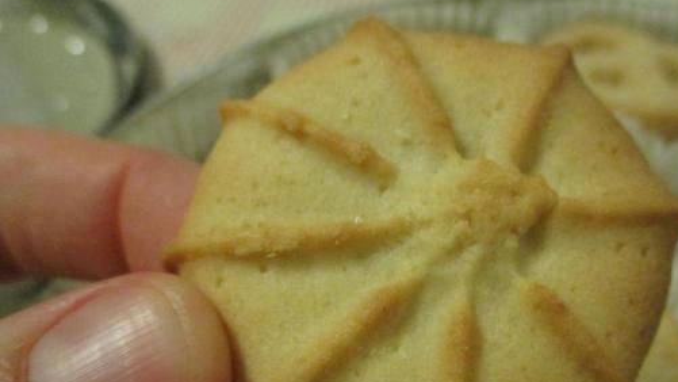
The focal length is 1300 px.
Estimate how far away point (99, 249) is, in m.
0.177
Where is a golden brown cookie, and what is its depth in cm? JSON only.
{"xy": [431, 263], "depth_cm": 11.9}
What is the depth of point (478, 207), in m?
0.119
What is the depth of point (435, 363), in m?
0.117
